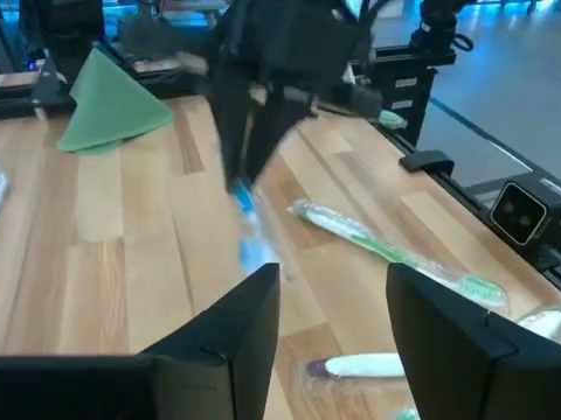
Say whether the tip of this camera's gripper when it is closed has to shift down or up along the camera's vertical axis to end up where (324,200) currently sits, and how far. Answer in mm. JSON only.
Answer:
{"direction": "up", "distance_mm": 30}

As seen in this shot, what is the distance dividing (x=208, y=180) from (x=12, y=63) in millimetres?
1843

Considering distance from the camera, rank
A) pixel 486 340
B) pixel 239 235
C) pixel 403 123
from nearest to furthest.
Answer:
pixel 486 340 < pixel 239 235 < pixel 403 123

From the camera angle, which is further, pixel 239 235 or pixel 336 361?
pixel 239 235

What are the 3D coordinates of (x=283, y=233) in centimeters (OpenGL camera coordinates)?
(0.3, -2.2, -34.4)

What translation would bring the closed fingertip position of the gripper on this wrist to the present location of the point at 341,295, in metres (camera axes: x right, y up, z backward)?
(0.030, -0.046, -0.181)

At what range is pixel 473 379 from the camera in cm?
6.1

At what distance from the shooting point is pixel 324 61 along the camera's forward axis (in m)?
0.215

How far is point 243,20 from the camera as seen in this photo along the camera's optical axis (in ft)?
0.752

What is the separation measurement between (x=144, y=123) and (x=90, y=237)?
0.651ft

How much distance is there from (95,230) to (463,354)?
35.2 cm

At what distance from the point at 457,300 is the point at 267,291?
0.041 metres

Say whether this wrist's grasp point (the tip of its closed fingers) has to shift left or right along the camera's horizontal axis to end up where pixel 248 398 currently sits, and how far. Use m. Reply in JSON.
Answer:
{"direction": "left", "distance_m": 0.023}

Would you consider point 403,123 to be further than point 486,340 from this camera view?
Yes

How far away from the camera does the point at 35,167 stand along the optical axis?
43.7 cm

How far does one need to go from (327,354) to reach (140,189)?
258 millimetres

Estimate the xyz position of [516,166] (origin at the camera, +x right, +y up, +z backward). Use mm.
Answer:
(1288, 240, -1978)

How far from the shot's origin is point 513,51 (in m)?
3.480

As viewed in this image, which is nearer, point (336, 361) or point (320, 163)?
point (336, 361)

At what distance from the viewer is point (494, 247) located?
0.325 metres

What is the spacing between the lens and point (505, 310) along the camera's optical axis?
10.57 inches

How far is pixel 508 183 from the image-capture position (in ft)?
1.031

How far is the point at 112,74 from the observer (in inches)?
18.17

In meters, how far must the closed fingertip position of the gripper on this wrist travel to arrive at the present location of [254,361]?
0.045

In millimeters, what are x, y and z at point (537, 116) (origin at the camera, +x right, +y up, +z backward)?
(1738, 638, -2437)

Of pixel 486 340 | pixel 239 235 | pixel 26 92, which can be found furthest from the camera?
pixel 26 92

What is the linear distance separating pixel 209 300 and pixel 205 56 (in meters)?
0.172
